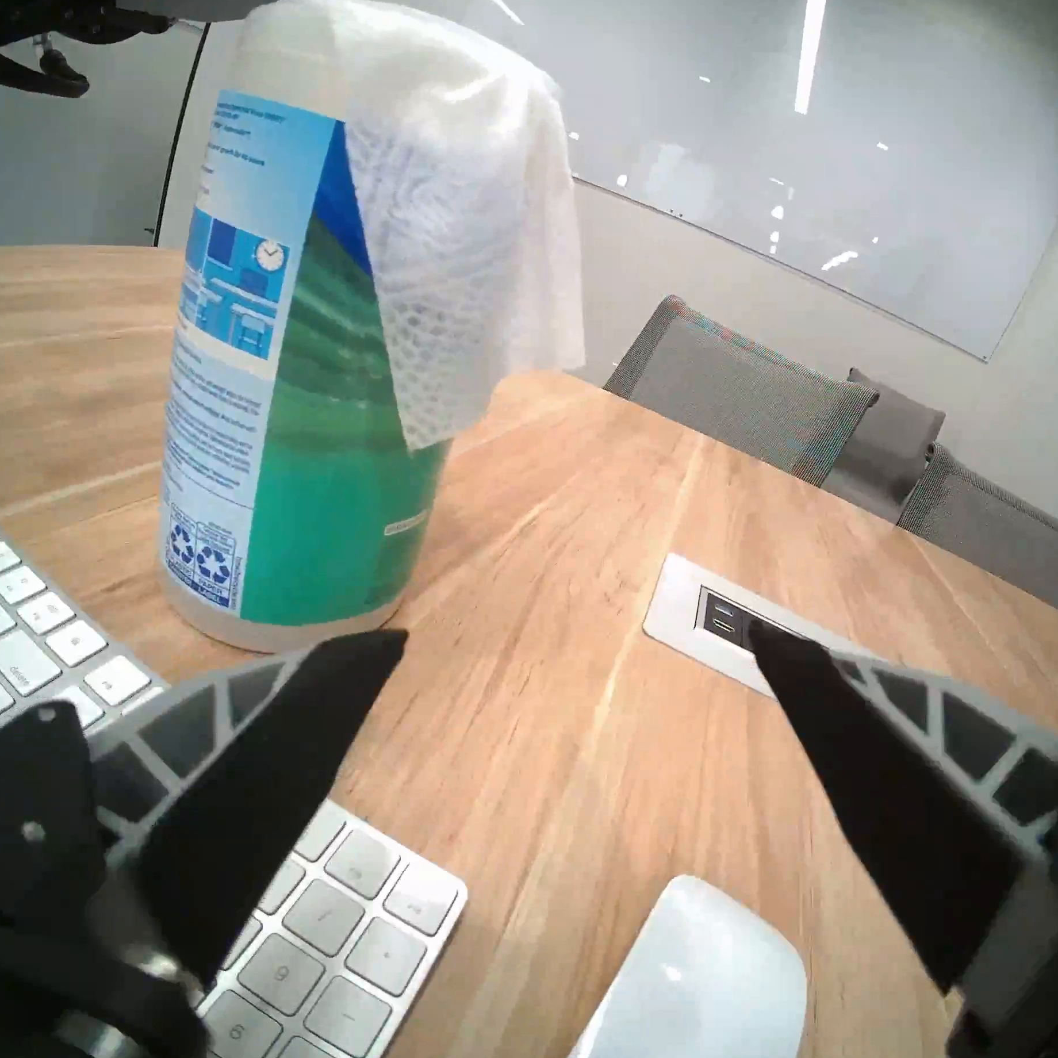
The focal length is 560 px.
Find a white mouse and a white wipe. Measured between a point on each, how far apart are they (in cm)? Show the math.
White mouse: pixel (704, 996), depth ≈ 13.5 cm
White wipe: pixel (454, 125), depth ≈ 13.3 cm
Difference across the image ≈ 24.5 cm
Depth difference = 13.5 - 13.3 = 0.2 cm
Total distance = √(difference across the image² + depth difference²) = √(24.5² + 0.2²) = 24.5 cm
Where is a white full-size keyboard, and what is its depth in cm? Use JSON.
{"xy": [332, 964], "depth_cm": 11.6}
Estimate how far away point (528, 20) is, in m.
2.314
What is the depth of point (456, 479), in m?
0.402
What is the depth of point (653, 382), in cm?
107.8
